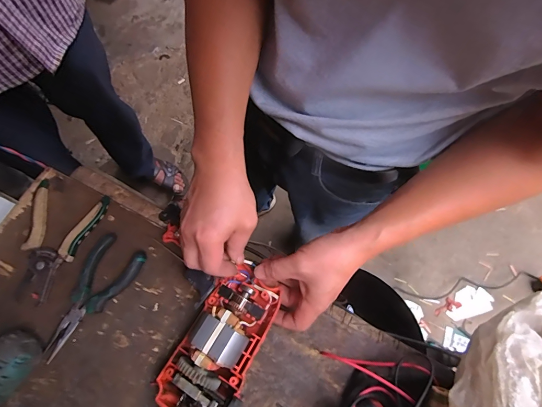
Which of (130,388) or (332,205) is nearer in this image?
(130,388)

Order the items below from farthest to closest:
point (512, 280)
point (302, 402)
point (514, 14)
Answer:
point (512, 280) → point (302, 402) → point (514, 14)

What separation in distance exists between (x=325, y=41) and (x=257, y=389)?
385mm

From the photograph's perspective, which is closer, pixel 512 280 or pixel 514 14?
pixel 514 14

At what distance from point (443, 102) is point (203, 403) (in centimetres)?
37.9

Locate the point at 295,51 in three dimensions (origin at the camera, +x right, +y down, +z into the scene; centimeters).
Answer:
(2.4, -15.0, 32.4)

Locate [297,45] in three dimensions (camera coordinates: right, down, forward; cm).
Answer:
(2.6, -15.5, 32.0)

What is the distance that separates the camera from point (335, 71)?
11.91 inches

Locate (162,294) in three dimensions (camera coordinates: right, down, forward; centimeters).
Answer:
(-13.9, 11.6, 41.9)

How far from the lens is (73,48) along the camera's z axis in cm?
62.5

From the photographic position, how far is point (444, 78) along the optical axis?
10.47 inches

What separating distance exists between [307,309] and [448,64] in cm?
26.6

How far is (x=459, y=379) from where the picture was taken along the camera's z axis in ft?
1.01

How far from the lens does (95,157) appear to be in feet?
4.44

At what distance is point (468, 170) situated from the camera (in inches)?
12.74

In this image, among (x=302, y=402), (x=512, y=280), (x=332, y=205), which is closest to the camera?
(x=302, y=402)

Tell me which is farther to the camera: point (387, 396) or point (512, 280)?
point (512, 280)

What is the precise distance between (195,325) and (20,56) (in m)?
0.52

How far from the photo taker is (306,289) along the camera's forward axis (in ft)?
1.18

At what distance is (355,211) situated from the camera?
0.55 m

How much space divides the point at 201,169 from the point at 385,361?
1.027ft

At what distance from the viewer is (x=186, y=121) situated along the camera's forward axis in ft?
4.70

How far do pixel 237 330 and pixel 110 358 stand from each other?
0.555 ft
